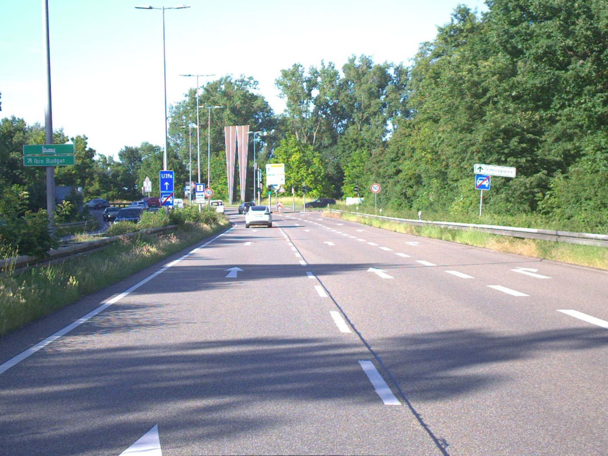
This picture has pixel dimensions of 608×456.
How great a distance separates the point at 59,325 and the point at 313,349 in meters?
3.90

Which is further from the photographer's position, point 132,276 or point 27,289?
point 132,276

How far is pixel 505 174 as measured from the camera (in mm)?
53571

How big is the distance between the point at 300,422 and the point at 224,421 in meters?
0.57

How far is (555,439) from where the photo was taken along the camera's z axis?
8.62 meters

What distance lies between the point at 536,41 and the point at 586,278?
22.2ft

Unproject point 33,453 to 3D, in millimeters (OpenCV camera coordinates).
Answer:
(-1659, 1379, 7970)

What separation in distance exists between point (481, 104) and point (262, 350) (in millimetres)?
53390

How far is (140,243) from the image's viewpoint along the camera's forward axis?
34.0 metres

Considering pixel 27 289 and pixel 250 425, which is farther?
pixel 27 289

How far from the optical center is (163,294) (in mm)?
22112

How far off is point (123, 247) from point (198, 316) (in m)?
14.1

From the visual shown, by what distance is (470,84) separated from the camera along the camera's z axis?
67378 millimetres

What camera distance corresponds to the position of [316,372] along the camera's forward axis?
12.0 meters

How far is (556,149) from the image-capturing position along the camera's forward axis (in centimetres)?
5886

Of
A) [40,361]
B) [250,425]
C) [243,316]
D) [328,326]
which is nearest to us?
[250,425]

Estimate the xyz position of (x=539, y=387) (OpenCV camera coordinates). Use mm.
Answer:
(2021, 1354, 11202)

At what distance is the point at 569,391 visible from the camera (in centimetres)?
1084

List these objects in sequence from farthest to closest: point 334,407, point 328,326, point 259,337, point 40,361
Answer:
point 328,326, point 259,337, point 40,361, point 334,407

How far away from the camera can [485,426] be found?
9139 millimetres

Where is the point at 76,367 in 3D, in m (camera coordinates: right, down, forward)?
(-2.13, 1.30, 12.20)

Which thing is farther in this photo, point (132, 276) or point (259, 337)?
point (132, 276)

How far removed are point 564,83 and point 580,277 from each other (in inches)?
221
